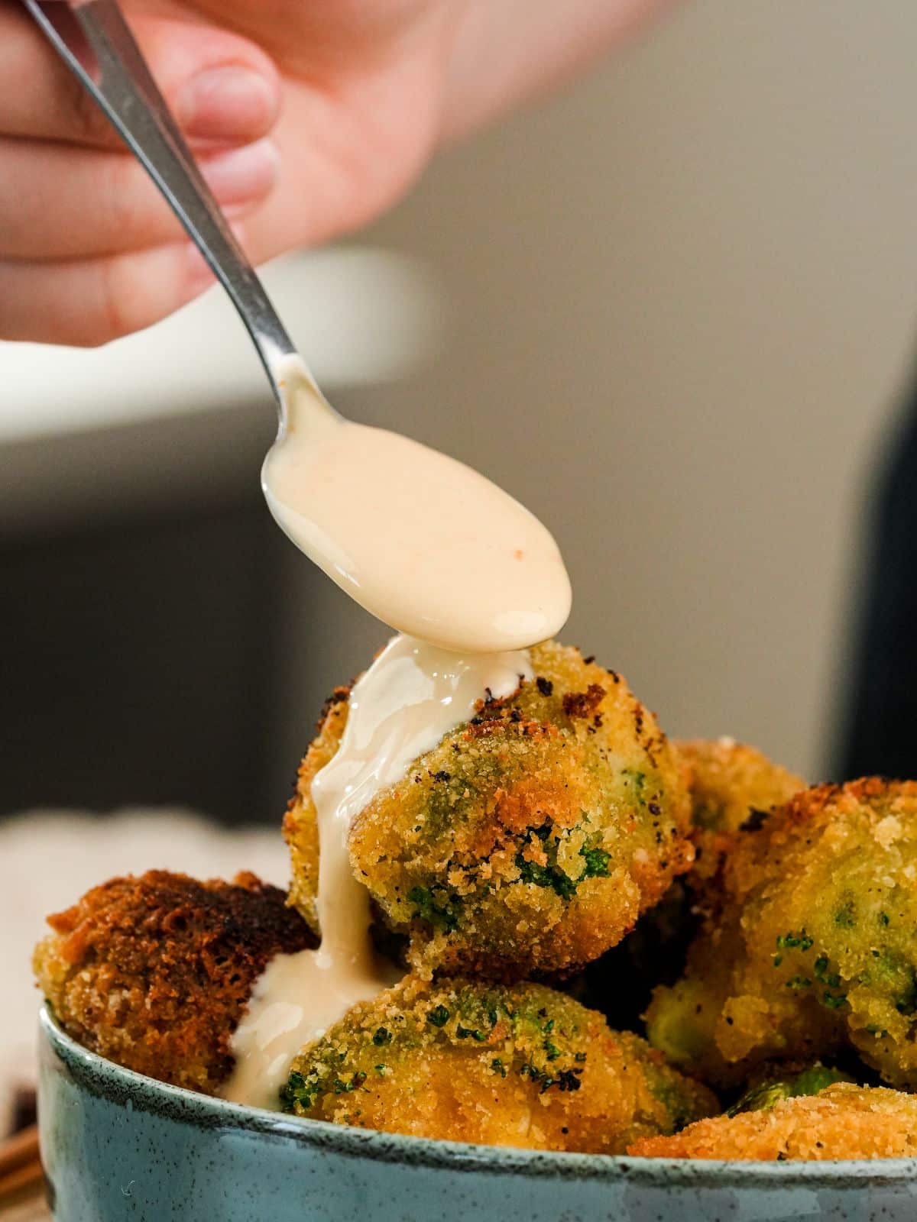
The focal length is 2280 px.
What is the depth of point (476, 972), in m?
0.31
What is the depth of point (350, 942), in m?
0.32
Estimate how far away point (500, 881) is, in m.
0.30
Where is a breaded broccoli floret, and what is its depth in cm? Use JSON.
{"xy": [492, 1072], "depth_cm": 29.8}
